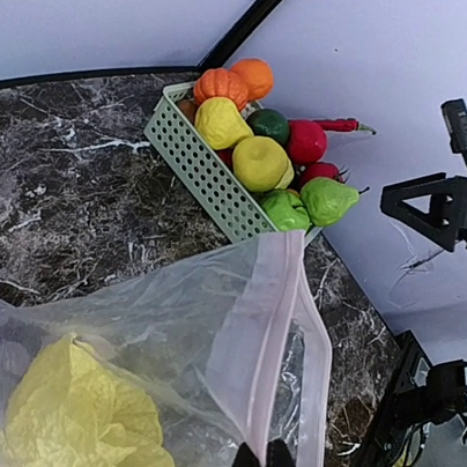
| estimated width of the lemon @ column 222, row 126 | 59 mm |
| depth to the basket @ column 170, row 132 | 532 mm |
| the lemon @ column 222, row 126 / the basket @ column 170, row 132 distance | 82 mm |
